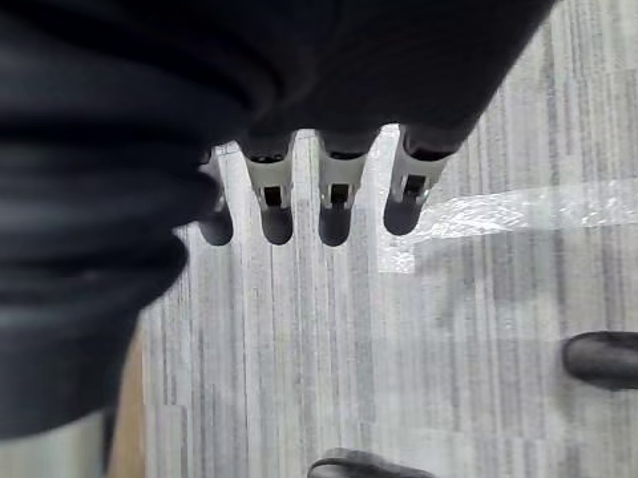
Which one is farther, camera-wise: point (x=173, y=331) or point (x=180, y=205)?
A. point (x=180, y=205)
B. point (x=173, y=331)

B

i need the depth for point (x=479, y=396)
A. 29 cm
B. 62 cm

B

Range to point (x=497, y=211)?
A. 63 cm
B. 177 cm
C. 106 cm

A

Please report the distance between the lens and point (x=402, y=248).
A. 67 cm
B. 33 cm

A

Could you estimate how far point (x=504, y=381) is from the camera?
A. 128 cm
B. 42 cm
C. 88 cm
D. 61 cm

D

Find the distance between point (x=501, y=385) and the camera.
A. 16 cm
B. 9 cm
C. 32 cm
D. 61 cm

D

